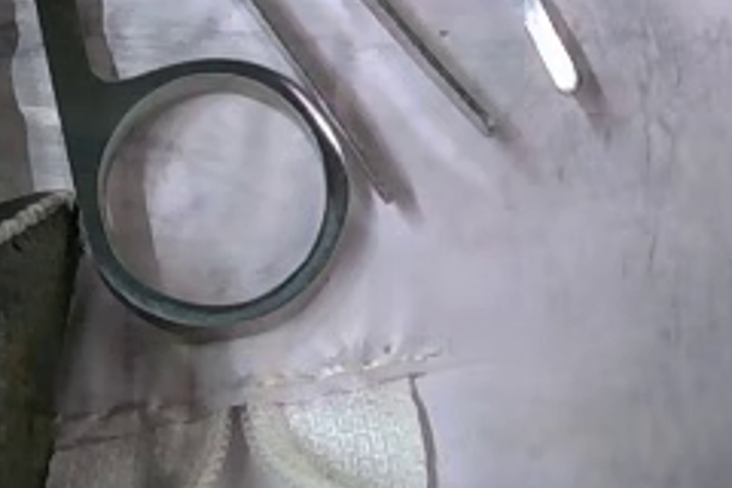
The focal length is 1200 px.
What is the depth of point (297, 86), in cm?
10.0
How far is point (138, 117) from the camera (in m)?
0.099
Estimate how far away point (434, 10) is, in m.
0.104
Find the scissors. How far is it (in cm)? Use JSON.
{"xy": [105, 114], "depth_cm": 9.9}
